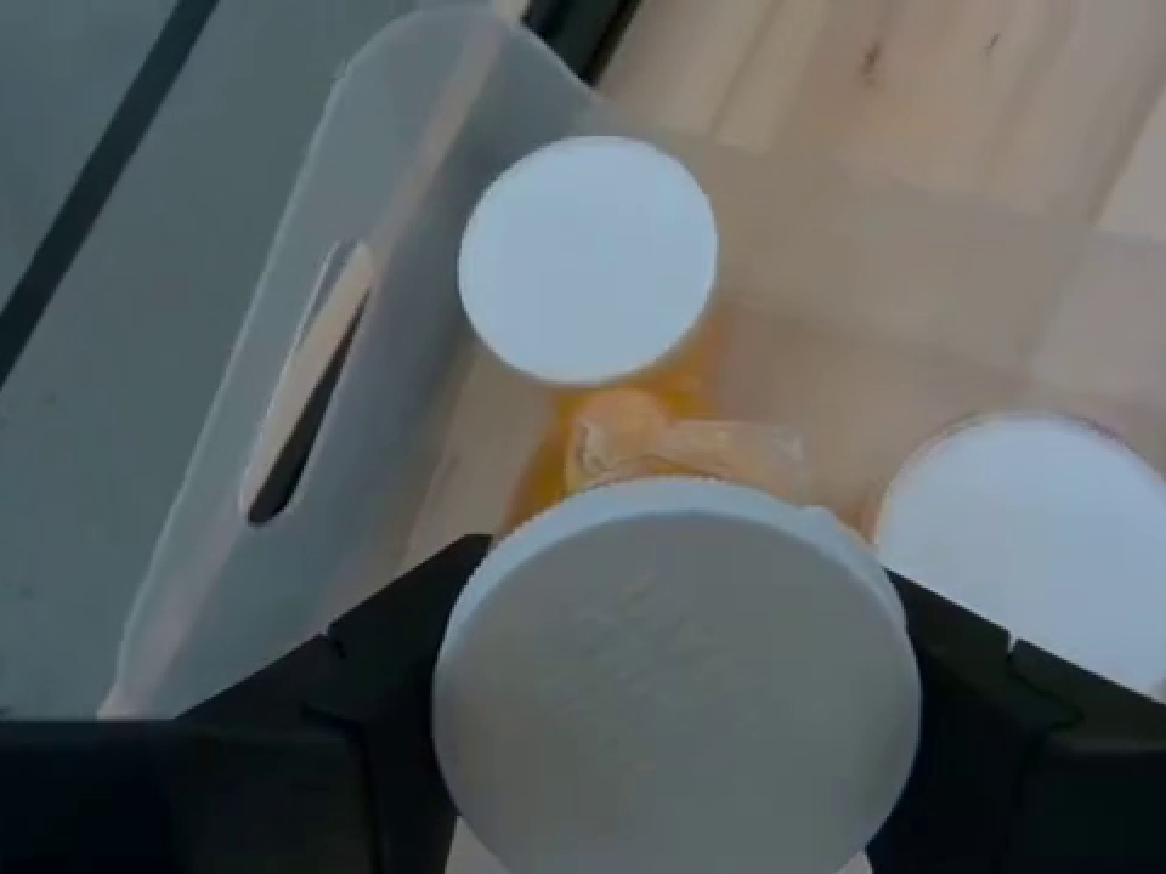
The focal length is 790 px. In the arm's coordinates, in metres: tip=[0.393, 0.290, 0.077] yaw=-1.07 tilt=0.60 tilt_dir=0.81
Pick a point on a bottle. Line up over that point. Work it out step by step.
Bottle: at (674, 693)
Where the gripper would land: (657, 581)
Gap right in the image ≈ 0.006 m
Gap up in the image ≈ -0.012 m
Image right, in the arm's axes = (cos(yaw), sin(yaw)) = (cos(-1.07), sin(-1.07)) = (0.480, -0.877)
Image up, in the arm's axes = (-sin(yaw), cos(yaw)) = (0.877, 0.480)
Move = gap right * image right + gap up * image up = 0.006 * (0.480, -0.877) + (-0.012) * (0.877, 0.480) = (-0.008, -0.011) m
Target = tip + move = (0.393, 0.290) + (-0.008, -0.011) = (0.385, 0.279) m
Distance to move = sqrt((-0.008)^2 + (-0.011)^2) = 0.014 m
Lined up before moving (within 0.02 m)? 0.014 < 0.02, so yes
